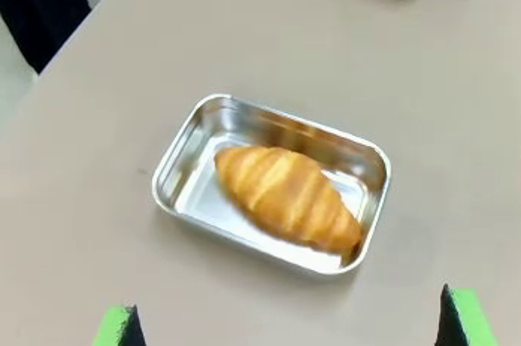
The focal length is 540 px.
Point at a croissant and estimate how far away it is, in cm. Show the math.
Location: (276, 185)
Edges: (246, 146), (335, 253)
Size in pixels = √((335 - 246)² + (253 - 146)²) = 139 px
Physical size ≈ 12.3 cm
Distance from the camera = focal length × physical size / size in pixels = 540 × 12.3 / 139 = 47.8 cm
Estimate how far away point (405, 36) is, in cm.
61.1
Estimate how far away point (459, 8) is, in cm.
64.1
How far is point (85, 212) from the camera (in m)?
0.482
